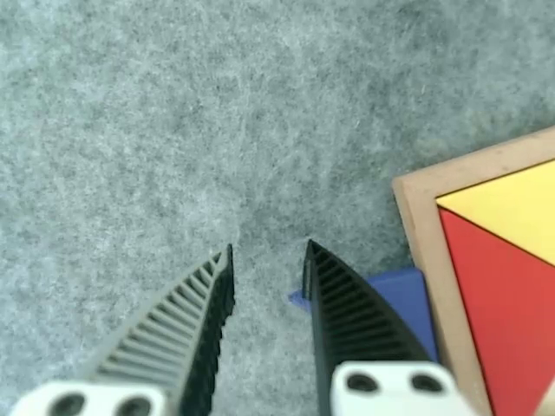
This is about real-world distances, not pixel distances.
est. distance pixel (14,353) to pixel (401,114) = 0.164 m.
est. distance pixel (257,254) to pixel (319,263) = 0.029 m.
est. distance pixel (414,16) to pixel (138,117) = 0.102 m.
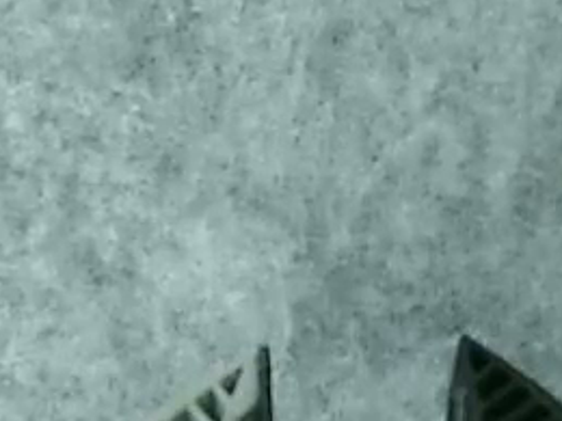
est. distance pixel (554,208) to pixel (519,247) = 0.008 m.
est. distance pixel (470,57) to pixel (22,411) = 0.082 m.
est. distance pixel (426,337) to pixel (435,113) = 0.033 m.
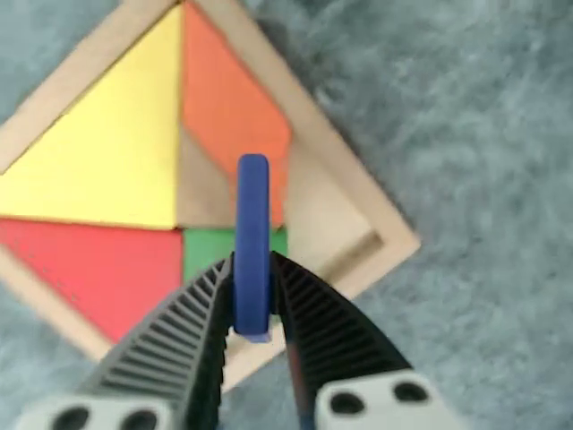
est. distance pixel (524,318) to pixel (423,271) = 0.047 m.
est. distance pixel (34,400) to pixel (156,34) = 0.158 m.
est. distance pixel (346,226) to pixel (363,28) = 0.067 m.
